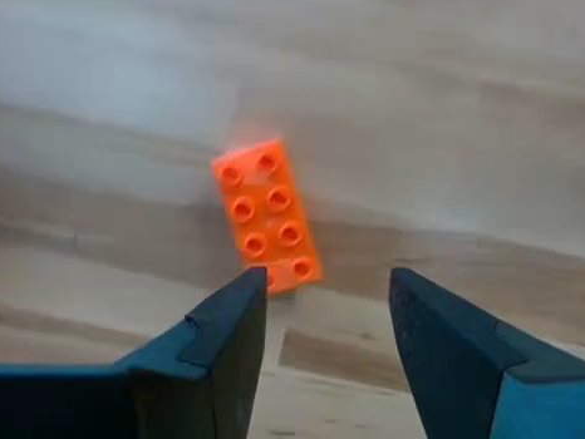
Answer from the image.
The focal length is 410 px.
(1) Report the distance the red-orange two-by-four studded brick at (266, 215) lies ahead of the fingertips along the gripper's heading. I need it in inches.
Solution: 2.6 inches
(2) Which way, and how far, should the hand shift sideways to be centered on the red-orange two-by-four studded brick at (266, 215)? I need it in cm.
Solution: Left by 2.4 centimeters
